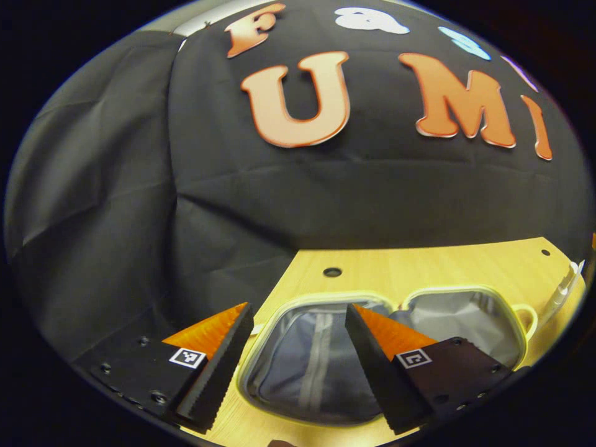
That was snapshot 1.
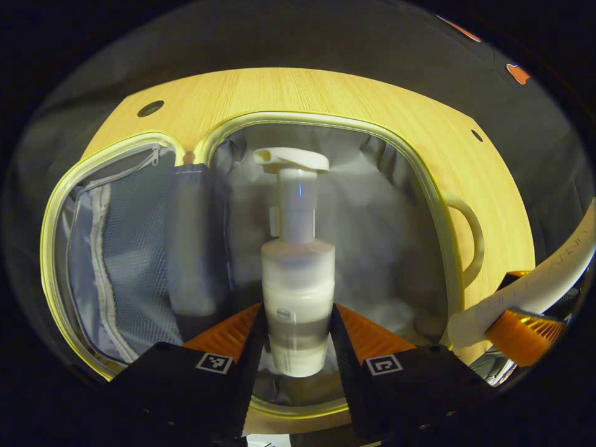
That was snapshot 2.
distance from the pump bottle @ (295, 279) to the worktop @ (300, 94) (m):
0.383
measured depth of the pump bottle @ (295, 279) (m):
0.101
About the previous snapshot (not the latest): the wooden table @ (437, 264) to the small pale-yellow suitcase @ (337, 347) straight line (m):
0.452
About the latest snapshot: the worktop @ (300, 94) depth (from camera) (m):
0.311
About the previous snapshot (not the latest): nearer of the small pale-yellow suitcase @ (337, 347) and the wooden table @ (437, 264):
small pale-yellow suitcase
